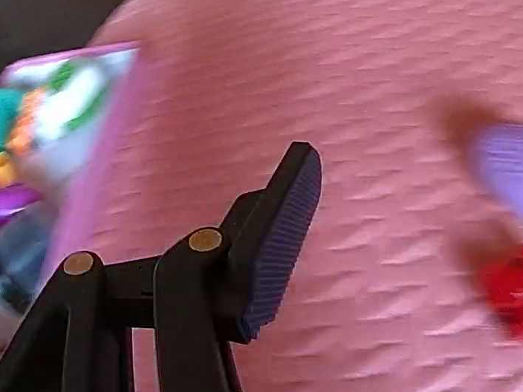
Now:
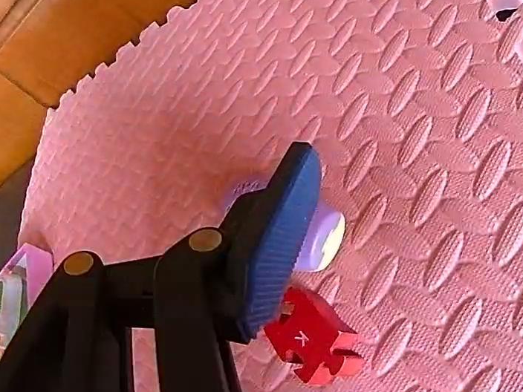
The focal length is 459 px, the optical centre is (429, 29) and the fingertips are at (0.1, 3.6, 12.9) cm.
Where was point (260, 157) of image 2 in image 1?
[460, 99]
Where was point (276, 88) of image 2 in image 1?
[495, 51]
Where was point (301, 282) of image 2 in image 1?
out of view
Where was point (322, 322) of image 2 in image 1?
out of view
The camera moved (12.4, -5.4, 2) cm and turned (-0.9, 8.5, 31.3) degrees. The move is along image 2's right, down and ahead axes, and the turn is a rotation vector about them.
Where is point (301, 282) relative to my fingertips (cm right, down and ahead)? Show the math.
Match in image 1: out of view, so can't triangulate
Depth by eye ≈ 19.6 cm
Right of the camera ≈ -6.3 cm
Down from the camera ≈ 12.6 cm
Offset = (right, down, depth) - fingertips = (-6.3, 12.6, 19.6) - (0.1, 3.6, 12.9) = (-6.4, 9.0, 6.7) cm
Between the fingers? no
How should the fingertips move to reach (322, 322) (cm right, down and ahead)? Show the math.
Match in image 1: out of view, so can't triangulate
Depth by eye ≈ 16.3 cm
Right of the camera ≈ -4.6 cm
Down from the camera ≈ 12.5 cm
Offset = (right, down, depth) - fingertips = (-4.6, 12.5, 16.3) - (0.1, 3.6, 12.9) = (-4.7, 8.9, 3.4) cm
Between the fingers? no
